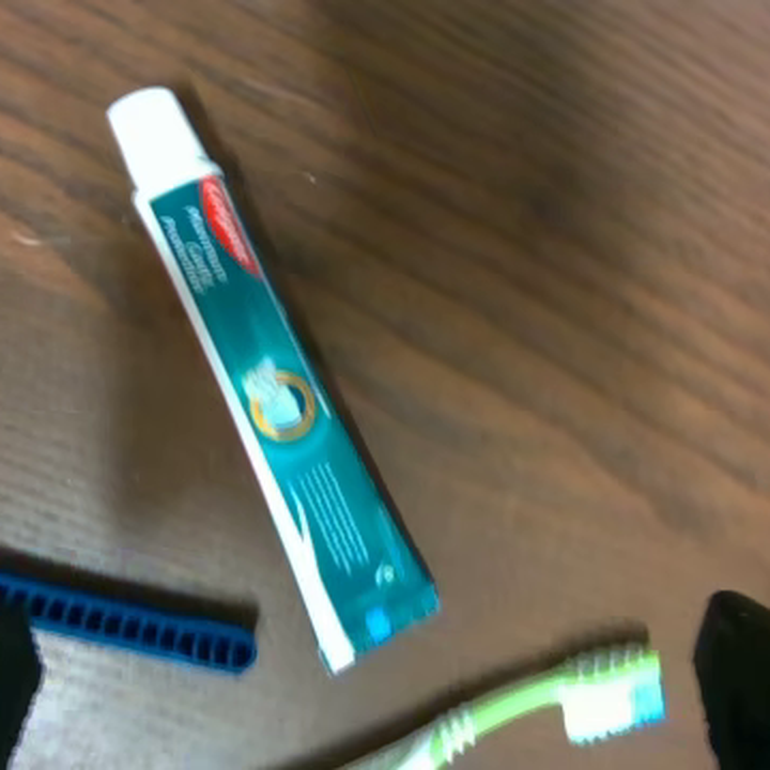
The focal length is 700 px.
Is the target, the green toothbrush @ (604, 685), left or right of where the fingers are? I'm going with right.
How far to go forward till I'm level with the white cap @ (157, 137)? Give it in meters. Approx. 0.095 m.
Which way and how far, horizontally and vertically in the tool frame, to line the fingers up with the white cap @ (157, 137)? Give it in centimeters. It's 4.3 cm to the left and 5.4 cm up in the gripper's frame.
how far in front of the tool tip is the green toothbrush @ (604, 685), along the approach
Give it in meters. That'd be 0.062 m.
